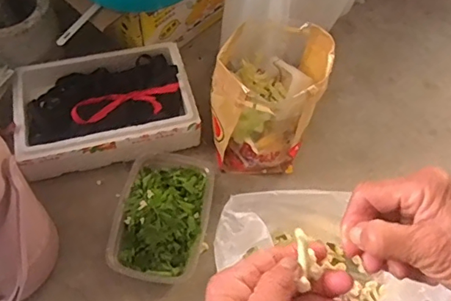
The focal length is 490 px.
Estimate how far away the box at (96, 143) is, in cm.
88.5
